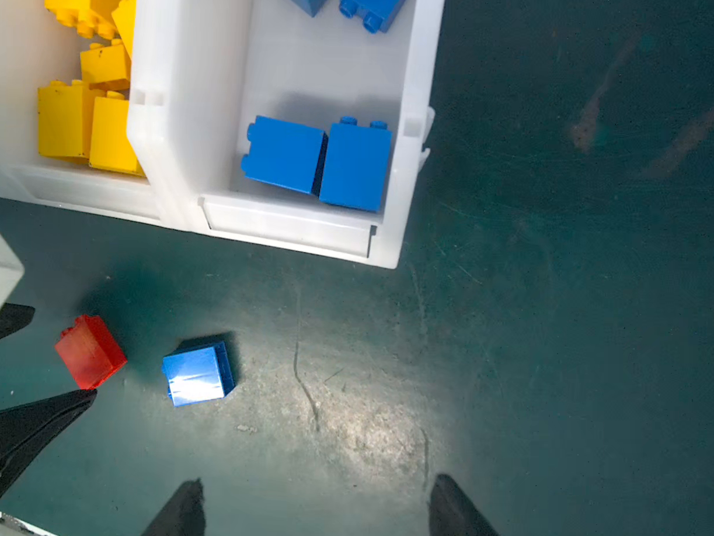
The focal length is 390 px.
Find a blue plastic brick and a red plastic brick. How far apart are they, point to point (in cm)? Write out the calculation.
Blue plastic brick: pixel (358, 158), depth ~ 20.1 cm
Red plastic brick: pixel (89, 351), depth ~ 27.0 cm
Difference in the image plane ~ 20.3 cm
Depth difference = 27.0 - 20.1 = 6.9 cm
Straight-line distance = sqrt(difference in the image plane**2 + depth difference**2) = sqrt(20.3**2 + 6.9**2) = 21.4 cm
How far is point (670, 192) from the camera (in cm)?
20.4
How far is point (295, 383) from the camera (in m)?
0.256
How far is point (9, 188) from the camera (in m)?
0.243
